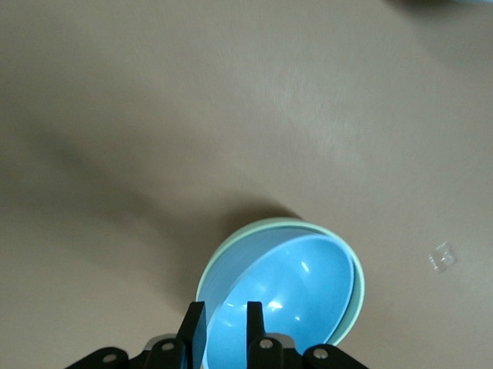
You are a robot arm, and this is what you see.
Q: depth from camera for the green bowl at 358,296
(in mm)
A: It's 257 millimetres away.
Q: depth from camera for the blue bowl at 293,302
(in mm)
A: It's 285 millimetres away.
Q: What lateral offset do the fingertips have to make up to be aligned with the green bowl at 358,296, in mm?
A: It's 100 millimetres right.
Q: Q: lateral offset of the blue bowl at 293,302 from the end effector's fingertips. (in mm)
A: It comes to 52 millimetres right.
